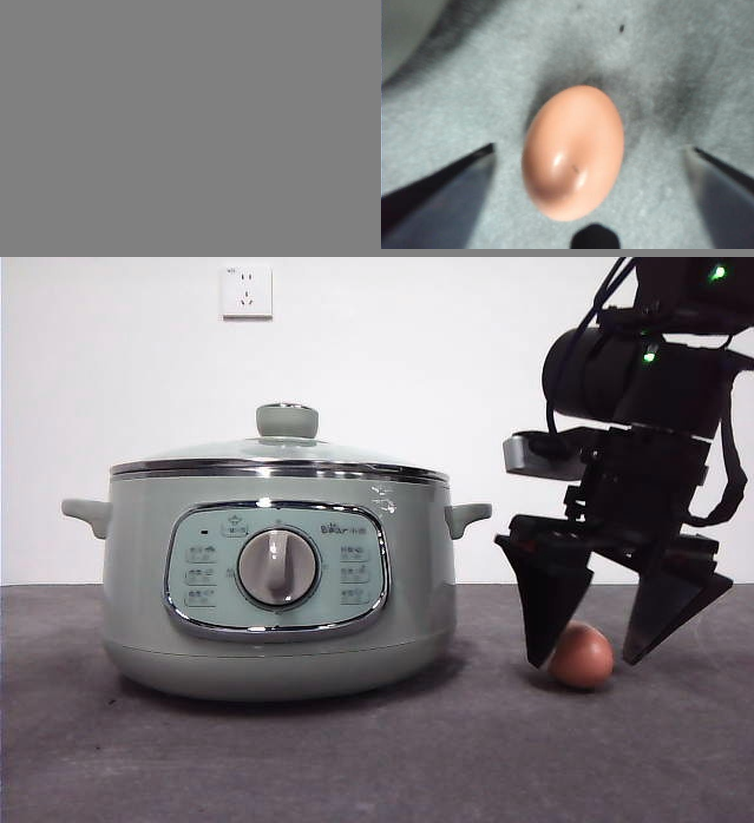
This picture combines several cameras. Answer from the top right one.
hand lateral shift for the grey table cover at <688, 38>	Right by 0.05 metres
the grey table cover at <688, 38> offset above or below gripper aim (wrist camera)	Up by 0.05 metres
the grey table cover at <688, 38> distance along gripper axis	0.03 metres
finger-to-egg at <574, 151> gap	0.02 metres
